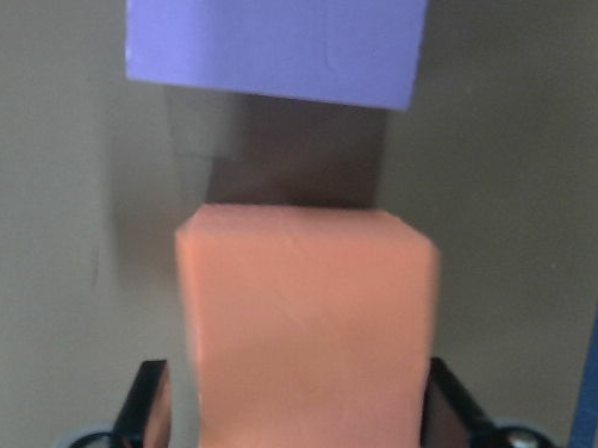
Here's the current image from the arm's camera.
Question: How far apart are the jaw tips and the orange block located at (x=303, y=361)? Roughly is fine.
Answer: about 0.03 m

